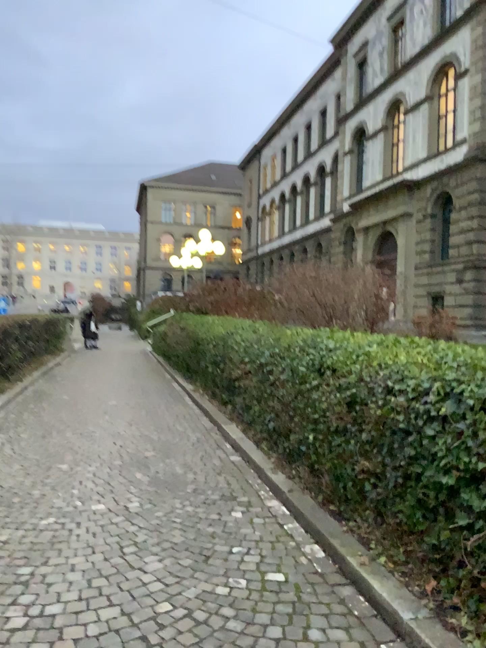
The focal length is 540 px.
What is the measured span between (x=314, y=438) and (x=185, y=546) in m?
1.52

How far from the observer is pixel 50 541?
335cm

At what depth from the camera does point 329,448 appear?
4074 millimetres

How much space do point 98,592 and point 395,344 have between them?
8.70ft

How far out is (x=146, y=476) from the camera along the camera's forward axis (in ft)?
15.2

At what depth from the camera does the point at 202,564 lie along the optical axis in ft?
9.96

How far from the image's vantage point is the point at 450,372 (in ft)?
10.0

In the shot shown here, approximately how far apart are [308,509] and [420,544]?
102 centimetres

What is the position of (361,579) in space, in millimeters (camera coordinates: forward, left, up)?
(2854, -639, -1400)

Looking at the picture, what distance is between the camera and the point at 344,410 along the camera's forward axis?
393 centimetres

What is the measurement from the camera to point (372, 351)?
405cm

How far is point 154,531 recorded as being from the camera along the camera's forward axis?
137 inches

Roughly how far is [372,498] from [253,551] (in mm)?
815

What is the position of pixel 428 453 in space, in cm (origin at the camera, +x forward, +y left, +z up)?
(290, -100, -74)

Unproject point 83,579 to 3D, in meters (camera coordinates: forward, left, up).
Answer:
(2.87, 0.85, -1.41)

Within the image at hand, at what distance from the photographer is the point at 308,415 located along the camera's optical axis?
4500 mm
